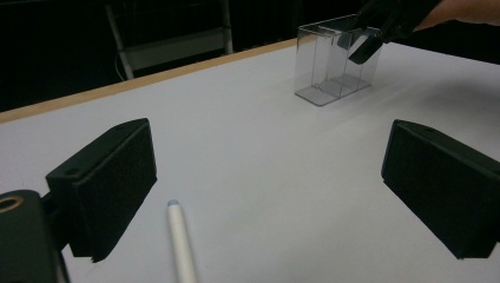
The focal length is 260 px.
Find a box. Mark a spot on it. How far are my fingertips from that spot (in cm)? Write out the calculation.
Where the fingertips would meet: pixel (272, 146), depth ≈ 11.2 cm
Box: pixel (333, 63), depth ≈ 35.5 cm
Forward = object depth - fingertip depth = 35.5 - 11.2 = 24.3 cm
Right of the fingertips ≈ 10.5 cm
Down from the fingertips ≈ -11.1 cm
Total distance = sqrt(forward^2 + right^2 + down^2) = sqrt(24.3^2 + 10.5^2 + (-11.1)^2) = 28.7 cm
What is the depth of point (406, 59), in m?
0.523
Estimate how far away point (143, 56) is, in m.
1.720
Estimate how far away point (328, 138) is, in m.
0.320
